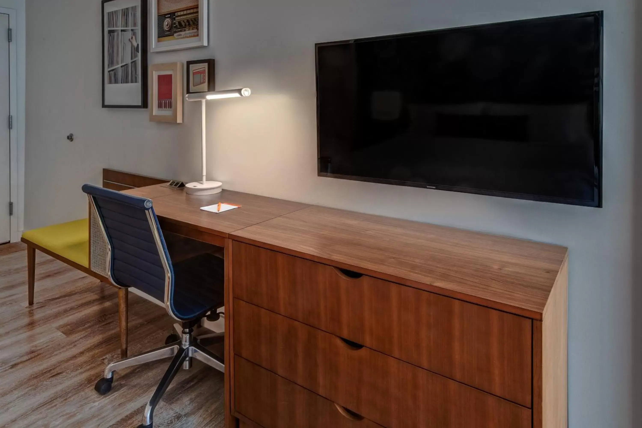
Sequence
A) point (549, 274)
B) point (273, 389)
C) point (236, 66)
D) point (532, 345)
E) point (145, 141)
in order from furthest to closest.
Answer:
point (145, 141)
point (236, 66)
point (273, 389)
point (549, 274)
point (532, 345)

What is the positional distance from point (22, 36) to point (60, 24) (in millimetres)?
641

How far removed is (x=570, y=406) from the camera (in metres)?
1.45

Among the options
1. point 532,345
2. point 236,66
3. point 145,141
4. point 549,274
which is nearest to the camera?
point 532,345

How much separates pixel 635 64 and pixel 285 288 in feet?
3.97

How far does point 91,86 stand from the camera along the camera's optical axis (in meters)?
3.01

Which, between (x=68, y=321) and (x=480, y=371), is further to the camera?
(x=68, y=321)

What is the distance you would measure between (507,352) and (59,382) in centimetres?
189

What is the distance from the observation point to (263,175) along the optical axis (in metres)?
2.11

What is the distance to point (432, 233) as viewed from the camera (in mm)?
1533

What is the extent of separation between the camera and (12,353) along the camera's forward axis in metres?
2.16

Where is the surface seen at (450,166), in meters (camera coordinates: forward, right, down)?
(1.47, 0.43, -0.16)

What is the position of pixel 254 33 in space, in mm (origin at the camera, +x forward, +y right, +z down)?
(2041, -309, -845)

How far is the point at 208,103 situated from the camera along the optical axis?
2307 millimetres

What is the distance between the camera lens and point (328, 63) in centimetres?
169

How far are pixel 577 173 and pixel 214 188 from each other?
5.12ft

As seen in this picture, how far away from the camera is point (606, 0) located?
125 cm

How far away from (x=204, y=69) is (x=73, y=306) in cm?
165

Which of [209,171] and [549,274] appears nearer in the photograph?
[549,274]

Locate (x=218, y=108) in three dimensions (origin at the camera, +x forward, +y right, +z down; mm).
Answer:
(2260, -531, -545)

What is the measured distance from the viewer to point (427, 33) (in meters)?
1.42

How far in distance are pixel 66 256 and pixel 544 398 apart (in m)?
2.40

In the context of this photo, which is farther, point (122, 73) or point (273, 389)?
point (122, 73)
